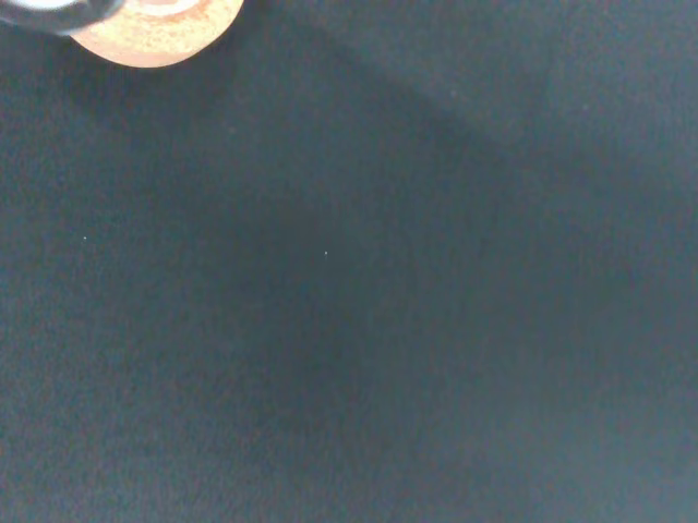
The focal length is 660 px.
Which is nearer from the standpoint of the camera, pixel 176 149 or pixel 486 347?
pixel 176 149

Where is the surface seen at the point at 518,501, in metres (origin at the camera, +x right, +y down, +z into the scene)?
(0.097, 0.140, 0.392)

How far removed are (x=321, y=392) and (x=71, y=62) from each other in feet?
0.600

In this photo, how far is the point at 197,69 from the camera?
0.285 m

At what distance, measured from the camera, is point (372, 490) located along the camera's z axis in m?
0.346

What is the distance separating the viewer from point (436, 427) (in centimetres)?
36.0

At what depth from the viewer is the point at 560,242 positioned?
1.272ft

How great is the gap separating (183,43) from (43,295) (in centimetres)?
11.4

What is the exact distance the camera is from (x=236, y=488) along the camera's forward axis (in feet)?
1.023

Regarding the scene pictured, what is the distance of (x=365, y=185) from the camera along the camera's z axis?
32.7 centimetres

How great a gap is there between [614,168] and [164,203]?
26.6 centimetres

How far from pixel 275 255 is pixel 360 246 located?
0.146ft

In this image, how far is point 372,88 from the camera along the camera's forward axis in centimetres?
32.3

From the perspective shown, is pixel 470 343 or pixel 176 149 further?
pixel 470 343

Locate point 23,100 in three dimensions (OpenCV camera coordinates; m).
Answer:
(-0.125, -0.062, 0.257)

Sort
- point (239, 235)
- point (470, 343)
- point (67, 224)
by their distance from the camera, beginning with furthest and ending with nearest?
1. point (470, 343)
2. point (239, 235)
3. point (67, 224)

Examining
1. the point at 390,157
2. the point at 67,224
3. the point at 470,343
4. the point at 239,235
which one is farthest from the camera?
the point at 470,343

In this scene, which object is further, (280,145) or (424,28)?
(424,28)

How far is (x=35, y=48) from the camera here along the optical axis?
25.7cm

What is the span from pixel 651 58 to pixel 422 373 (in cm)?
23.8

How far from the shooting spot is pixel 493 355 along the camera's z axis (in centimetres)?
37.4

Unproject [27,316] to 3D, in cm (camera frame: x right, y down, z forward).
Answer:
(-12.8, 2.1, 26.5)

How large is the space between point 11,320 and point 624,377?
13.64 inches
